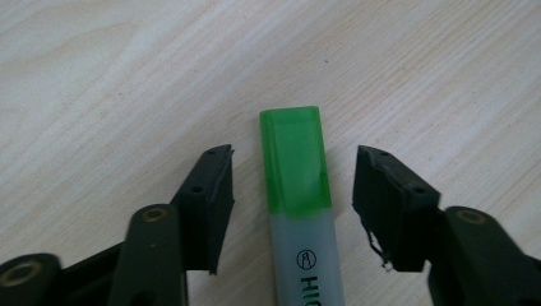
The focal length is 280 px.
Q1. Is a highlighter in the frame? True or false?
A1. True.

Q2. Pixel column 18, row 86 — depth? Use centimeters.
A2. Roughly 11.3 centimetres from the viewpoint.

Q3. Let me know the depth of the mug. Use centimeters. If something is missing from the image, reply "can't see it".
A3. can't see it

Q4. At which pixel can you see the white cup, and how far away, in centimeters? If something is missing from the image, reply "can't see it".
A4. can't see it

